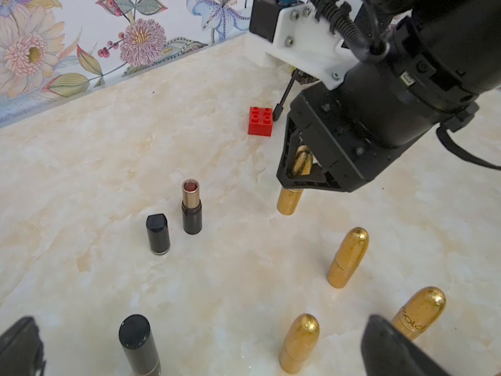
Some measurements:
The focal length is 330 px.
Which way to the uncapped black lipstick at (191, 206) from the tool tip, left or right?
left
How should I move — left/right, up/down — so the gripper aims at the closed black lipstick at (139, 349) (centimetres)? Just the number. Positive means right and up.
-4, -11
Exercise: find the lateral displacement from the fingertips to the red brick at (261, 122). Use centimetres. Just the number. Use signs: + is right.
+8
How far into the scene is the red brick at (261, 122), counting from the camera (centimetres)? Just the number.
45
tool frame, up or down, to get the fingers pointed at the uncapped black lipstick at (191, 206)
down
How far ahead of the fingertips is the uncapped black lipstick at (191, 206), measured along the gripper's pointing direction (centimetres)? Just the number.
20
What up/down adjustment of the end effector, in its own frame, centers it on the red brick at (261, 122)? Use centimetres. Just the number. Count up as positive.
-8
